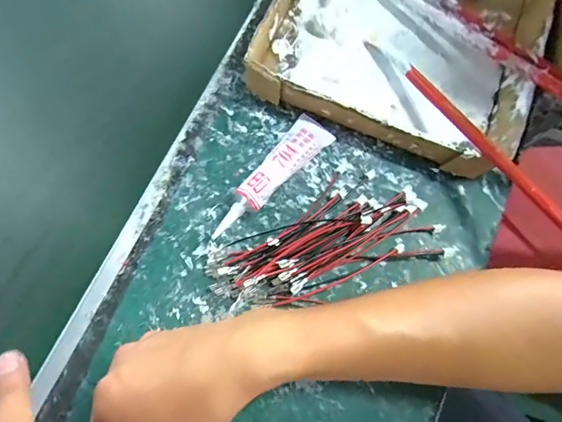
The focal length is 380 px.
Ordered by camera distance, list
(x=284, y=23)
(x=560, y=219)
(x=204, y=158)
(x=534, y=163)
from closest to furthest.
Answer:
(x=560, y=219) → (x=204, y=158) → (x=284, y=23) → (x=534, y=163)

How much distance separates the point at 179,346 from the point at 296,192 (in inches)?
6.53

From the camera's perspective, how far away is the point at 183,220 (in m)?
0.319

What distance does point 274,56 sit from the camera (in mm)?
364

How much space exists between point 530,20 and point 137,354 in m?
0.464

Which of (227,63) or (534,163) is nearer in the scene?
(227,63)

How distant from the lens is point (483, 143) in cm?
30.9

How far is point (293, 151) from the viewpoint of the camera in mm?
325

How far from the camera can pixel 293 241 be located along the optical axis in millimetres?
316

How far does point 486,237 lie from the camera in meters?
0.335

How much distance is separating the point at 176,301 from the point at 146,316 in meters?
0.027

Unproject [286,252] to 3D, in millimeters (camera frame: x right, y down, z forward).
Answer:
(4, 33, 310)

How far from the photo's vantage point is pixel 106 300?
0.979 ft

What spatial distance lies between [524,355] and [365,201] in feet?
0.490

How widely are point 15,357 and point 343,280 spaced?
0.228 meters

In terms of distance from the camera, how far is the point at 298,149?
0.325m

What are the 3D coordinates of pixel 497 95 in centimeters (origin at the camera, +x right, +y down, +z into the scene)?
(20.4, -10.9, 37.5)

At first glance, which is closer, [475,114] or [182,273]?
[182,273]

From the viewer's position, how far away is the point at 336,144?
34.8 centimetres

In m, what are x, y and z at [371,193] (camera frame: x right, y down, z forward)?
(0.079, -0.015, 0.340)

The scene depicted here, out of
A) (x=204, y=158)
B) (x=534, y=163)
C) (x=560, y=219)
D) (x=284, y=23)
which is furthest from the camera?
(x=534, y=163)

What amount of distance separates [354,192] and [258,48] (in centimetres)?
15.2

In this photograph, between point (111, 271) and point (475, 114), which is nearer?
point (111, 271)
